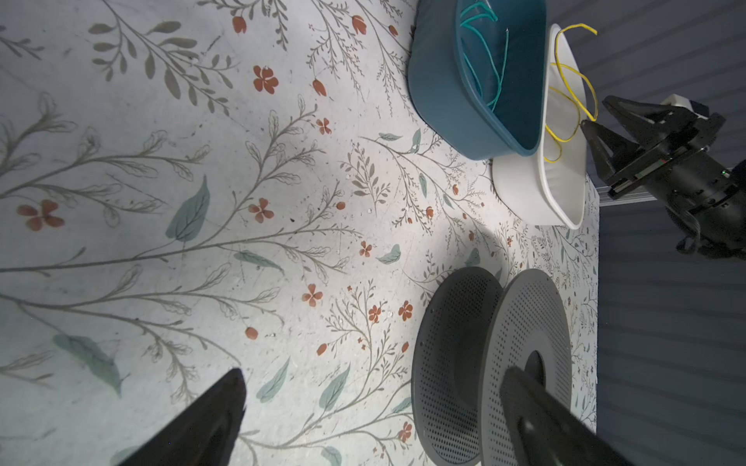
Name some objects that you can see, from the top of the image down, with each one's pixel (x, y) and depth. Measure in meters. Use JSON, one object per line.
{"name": "blue plastic bin", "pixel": [452, 79], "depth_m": 0.207}
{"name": "white plastic bin", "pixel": [538, 191], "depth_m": 0.301}
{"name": "gray plastic spool", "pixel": [471, 330], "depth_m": 0.292}

